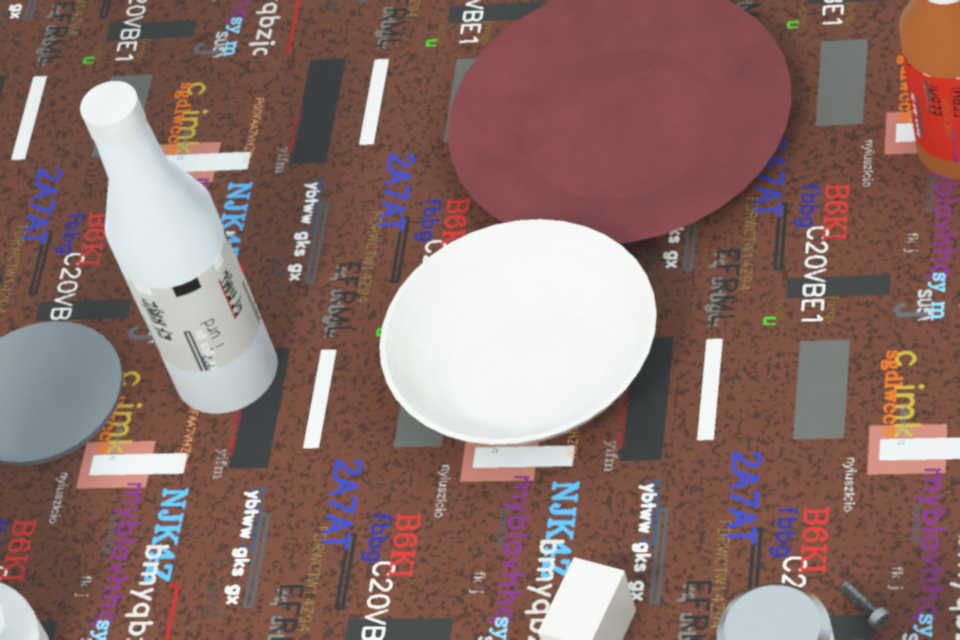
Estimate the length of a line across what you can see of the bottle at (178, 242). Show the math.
Actual span: about 5.9 cm
Opposite edges: (120, 267), (222, 224)
Apparent span = sqrt((222 - 120)^2 + (267 - 224)^2) = 111 px
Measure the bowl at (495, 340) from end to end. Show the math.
Actual span: about 15.3 cm
Opposite edges: (385, 377), (651, 289)
Apparent span = sqrt((651 - 385)^2 + (377 - 289)^2) = 280 px
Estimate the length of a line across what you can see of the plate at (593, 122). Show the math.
Actual span: about 20.0 cm
Opposite edges: (449, 122), (786, 122)
Apparent span = 786 - 449 = 337 px
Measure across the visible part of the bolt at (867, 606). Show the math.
Actual span: about 3.1 cm
Opposite edges: (844, 583), (885, 624)
Apparent span = sqrt((885 - 844)^2 + (624 - 583)^2) = 58 px
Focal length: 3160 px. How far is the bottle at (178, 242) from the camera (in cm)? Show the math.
Depth = focal length * actual span / apparent span = 3160 * 5.9 / 111 = 168.0 cm
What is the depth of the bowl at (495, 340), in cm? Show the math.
Depth = focal length * actual span / apparent span = 3160 * 15.3 / 280 = 172.7 cm
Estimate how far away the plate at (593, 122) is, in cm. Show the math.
Depth = focal length * actual span / apparent span = 3160 * 20.0 / 337 = 187.5 cm
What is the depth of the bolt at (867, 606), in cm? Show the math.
Depth = focal length * actual span / apparent span = 3160 * 3.1 / 58 = 168.9 cm
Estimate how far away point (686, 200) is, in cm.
179.3
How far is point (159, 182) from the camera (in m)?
1.66
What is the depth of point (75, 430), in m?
1.79
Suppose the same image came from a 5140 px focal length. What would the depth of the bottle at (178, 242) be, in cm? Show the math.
Depth = focal length * actual span / apparent span = 5140 * 5.9 / 111 = 273.2 cm
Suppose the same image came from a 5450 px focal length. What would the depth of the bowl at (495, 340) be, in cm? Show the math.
Depth = focal length * actual span / apparent span = 5450 * 15.3 / 280 = 297.8 cm
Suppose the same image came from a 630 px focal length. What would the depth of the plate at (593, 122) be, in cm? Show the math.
Depth = focal length * actual span / apparent span = 630 * 20.0 / 337 = 37.4 cm
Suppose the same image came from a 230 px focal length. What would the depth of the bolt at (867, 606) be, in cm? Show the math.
Depth = focal length * actual span / apparent span = 230 * 3.1 / 58 = 12.3 cm
